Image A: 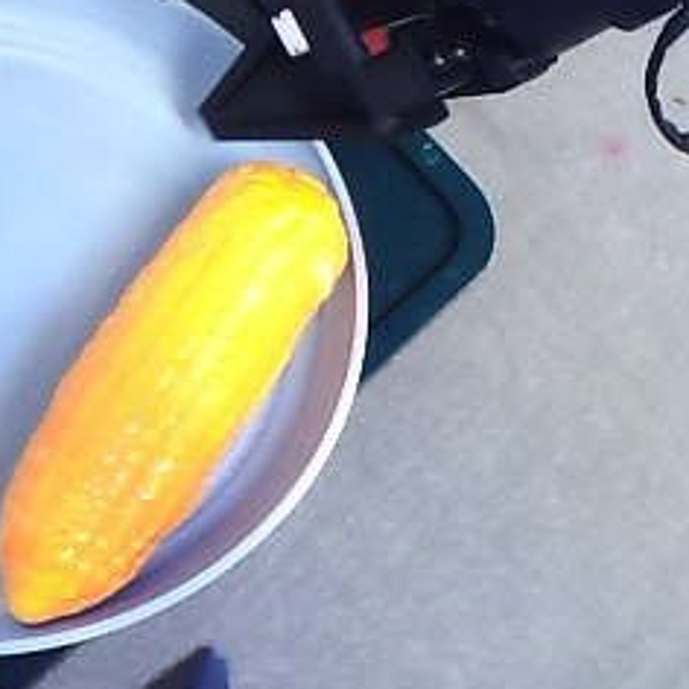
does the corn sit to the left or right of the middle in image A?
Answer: Left.
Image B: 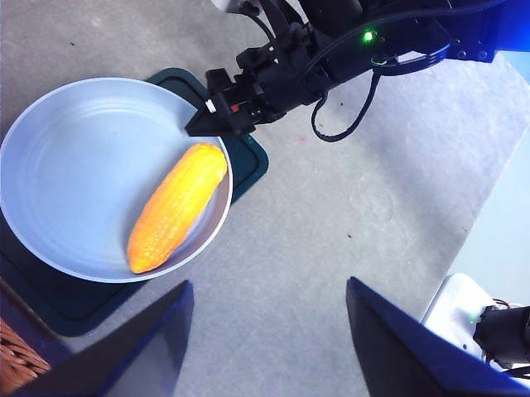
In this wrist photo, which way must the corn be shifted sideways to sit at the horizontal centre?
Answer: Right.
